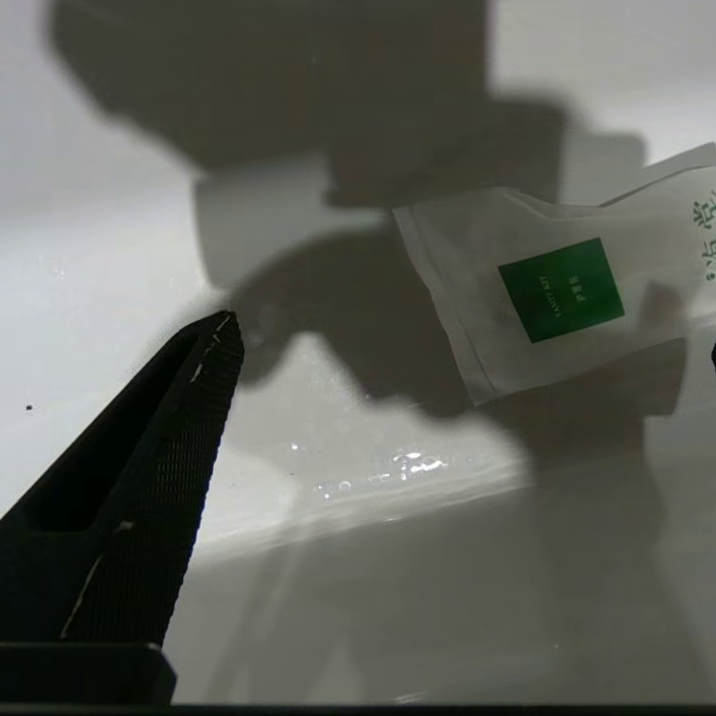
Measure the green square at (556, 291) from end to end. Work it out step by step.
True size: about 2.7 cm
Endpoints: (514, 305), (612, 275)
Size in pixels = sqrt((612 - 514)^2 + (305 - 275)^2) = 102 px
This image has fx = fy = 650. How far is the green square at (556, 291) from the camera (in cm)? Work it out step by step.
Distance = focal length * true size / size in pixels = 650 * 2.7 / 102 = 17.2 cm
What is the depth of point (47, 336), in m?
0.187
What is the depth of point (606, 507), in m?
0.211
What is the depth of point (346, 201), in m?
0.181
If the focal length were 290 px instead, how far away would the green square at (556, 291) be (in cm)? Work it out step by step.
Distance = focal length * true size / size in pixels = 290 * 2.7 / 102 = 7.7 cm
